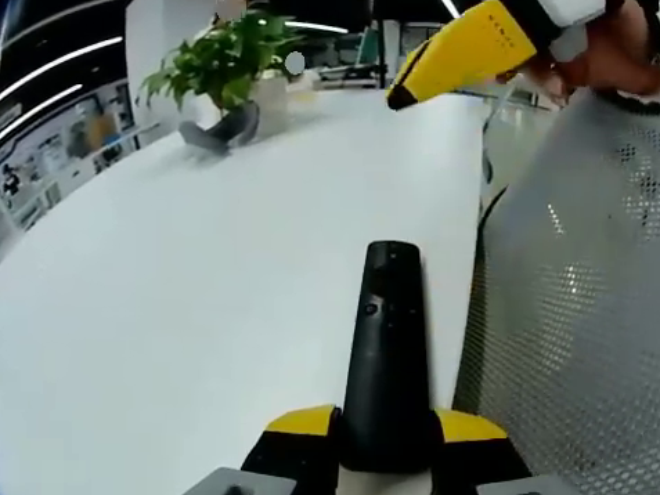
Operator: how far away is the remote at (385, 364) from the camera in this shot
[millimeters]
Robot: 117
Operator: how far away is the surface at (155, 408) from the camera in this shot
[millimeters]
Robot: 126
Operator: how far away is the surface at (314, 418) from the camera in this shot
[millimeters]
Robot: 88
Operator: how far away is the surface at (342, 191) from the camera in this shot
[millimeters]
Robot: 307
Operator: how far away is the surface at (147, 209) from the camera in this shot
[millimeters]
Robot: 363
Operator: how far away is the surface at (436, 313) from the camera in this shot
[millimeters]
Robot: 159
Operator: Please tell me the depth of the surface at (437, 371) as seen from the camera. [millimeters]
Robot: 129
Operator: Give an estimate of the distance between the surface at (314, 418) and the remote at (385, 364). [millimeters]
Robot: 42
